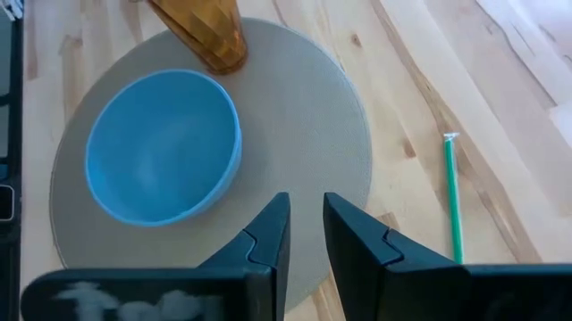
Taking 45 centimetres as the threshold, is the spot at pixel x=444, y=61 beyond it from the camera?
nope
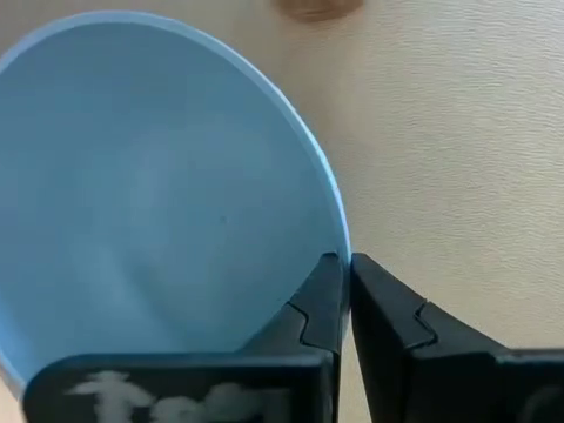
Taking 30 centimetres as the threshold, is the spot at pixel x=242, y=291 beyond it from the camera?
nope
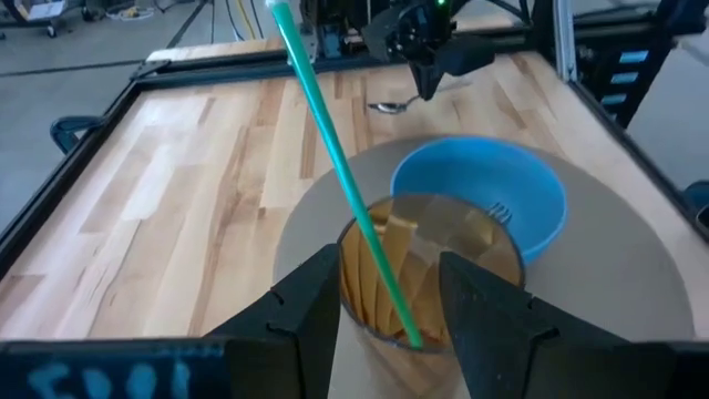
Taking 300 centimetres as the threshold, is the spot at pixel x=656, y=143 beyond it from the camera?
nope
